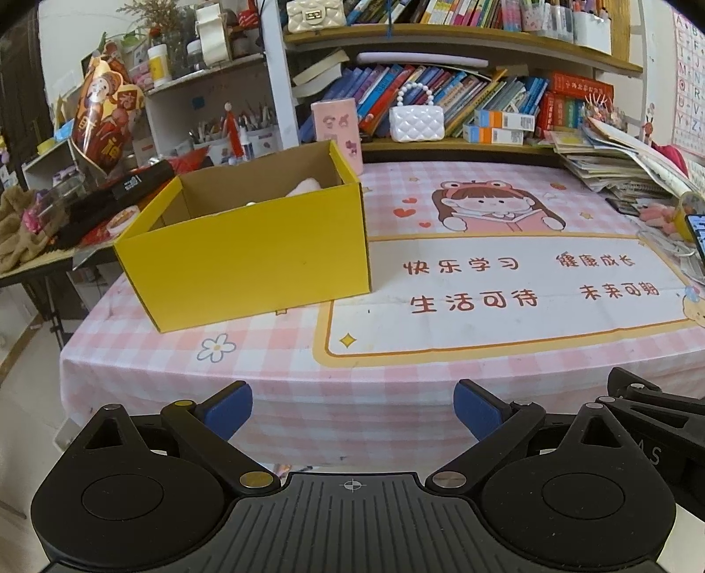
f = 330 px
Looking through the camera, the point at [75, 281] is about 109.3 cm away.
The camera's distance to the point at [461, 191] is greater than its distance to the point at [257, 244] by 25.3 cm.
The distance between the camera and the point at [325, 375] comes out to 26.0 cm.
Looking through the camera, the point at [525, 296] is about 30.7 cm away.
